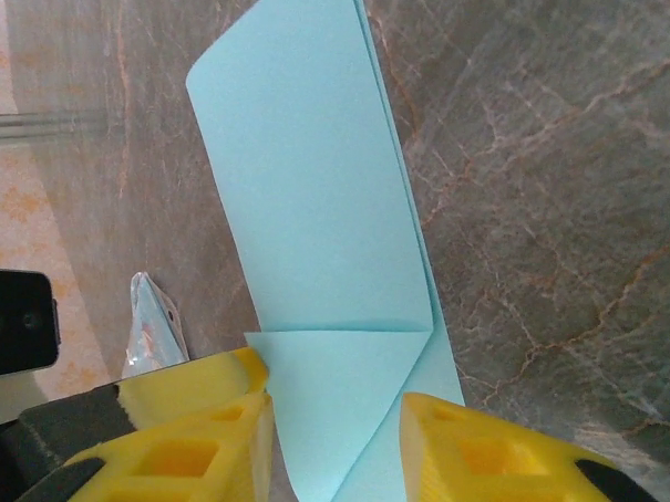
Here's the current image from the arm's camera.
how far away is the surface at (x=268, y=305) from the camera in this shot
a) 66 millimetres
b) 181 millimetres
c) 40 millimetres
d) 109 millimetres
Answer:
b)
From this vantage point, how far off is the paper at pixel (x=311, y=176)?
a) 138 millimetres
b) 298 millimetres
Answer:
a)
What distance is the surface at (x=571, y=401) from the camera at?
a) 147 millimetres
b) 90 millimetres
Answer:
b)
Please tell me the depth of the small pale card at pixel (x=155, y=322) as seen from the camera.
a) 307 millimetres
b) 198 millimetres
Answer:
a)
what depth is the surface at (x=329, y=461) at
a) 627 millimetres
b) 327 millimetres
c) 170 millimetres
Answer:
c)
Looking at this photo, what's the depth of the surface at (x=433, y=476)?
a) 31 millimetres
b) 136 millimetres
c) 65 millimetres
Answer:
c)
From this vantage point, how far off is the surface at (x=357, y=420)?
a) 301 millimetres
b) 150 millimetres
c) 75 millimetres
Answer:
b)
